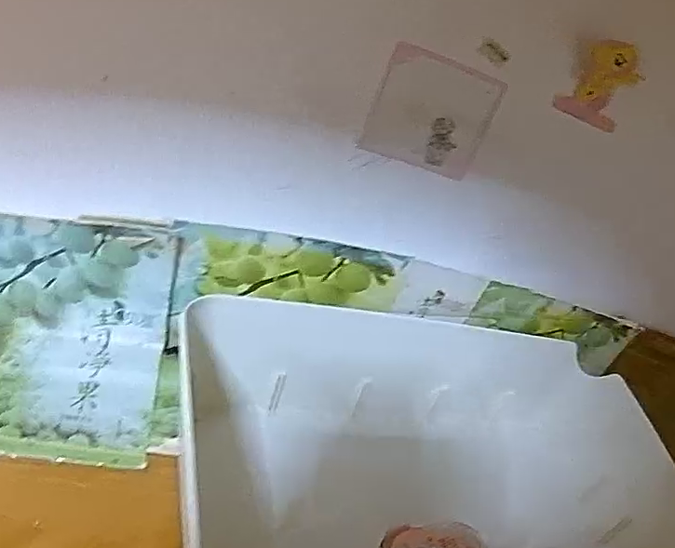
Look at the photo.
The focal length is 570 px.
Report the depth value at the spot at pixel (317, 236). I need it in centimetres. 36.1 centimetres.
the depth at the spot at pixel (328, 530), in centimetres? 27.6 centimetres.
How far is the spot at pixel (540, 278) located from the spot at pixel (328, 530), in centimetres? 23.8 centimetres.
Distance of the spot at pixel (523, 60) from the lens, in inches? 12.3 inches.
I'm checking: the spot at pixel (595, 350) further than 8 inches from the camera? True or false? True.
